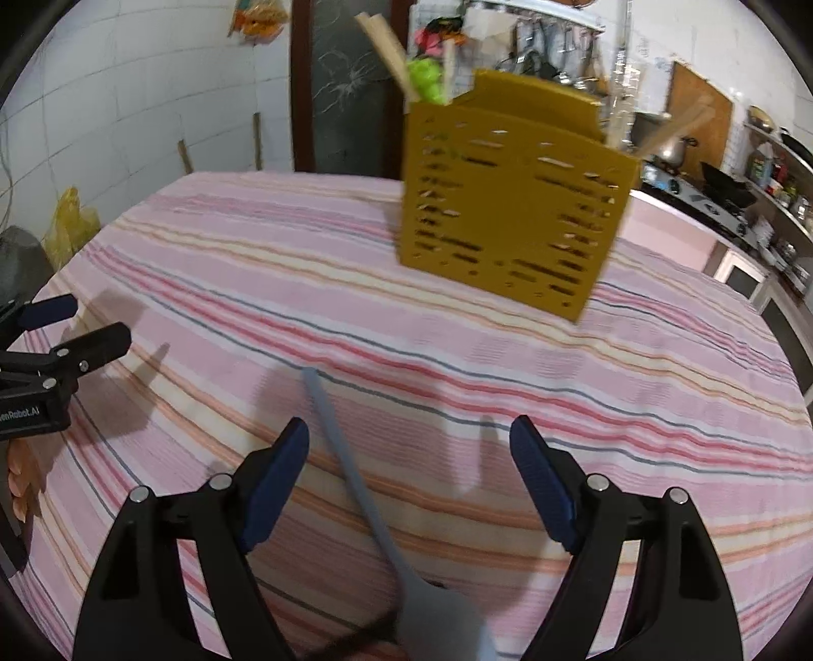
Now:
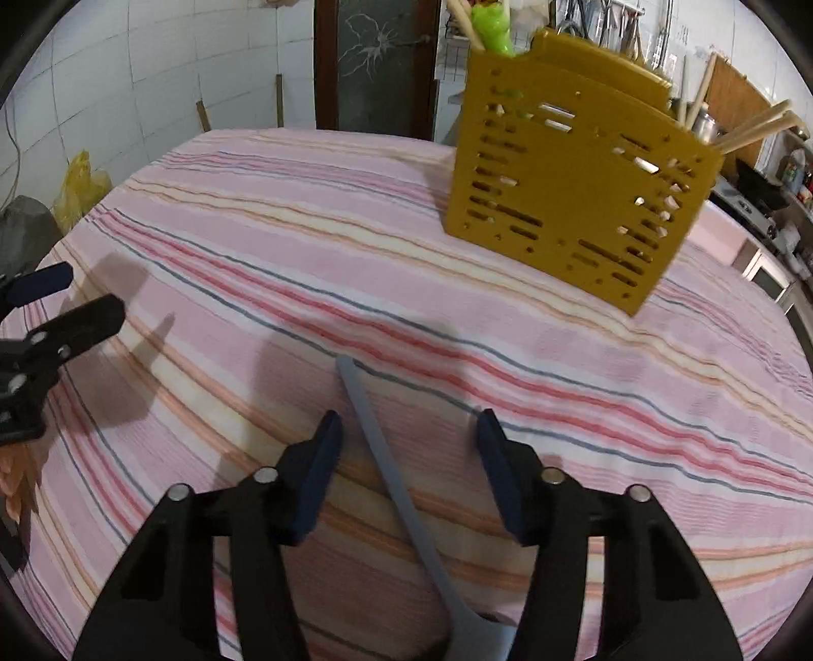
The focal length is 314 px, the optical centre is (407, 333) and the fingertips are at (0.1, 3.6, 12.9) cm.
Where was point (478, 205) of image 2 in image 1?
[425, 237]
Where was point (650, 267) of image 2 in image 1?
[584, 276]
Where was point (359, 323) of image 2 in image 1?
[322, 342]
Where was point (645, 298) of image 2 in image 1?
[584, 304]
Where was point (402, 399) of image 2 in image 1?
[358, 401]
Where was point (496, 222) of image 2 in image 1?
[442, 251]
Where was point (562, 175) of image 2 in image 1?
[494, 204]
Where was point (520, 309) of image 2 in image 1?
[460, 323]
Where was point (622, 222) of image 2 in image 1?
[552, 239]
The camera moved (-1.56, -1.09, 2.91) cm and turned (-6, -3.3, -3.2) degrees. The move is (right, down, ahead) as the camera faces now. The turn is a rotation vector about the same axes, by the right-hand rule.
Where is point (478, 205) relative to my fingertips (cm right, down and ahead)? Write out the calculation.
Match in image 1: (425, 237)
Lens distortion: too large to triangulate
Depth: about 18.6 cm
Right of the camera: about 4.6 cm
Down from the camera: about -8.3 cm
Offset = (right, down, depth) - fingertips = (4.6, -8.3, 18.6) - (0.1, 3.6, 12.9) = (4.5, -11.9, 5.7) cm
Is that point where the fingertips would close? no
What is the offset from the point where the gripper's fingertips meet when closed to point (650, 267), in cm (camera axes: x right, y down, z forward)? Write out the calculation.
Match in image 1: (584, 276)
Lens distortion: too large to triangulate
Depth: about 14.9 cm
Right of the camera: about 15.2 cm
Down from the camera: about -4.2 cm
Offset = (right, down, depth) - fingertips = (15.2, -4.2, 14.9) - (0.1, 3.6, 12.9) = (15.1, -7.8, 2.0) cm
Is that point where the fingertips would close? no
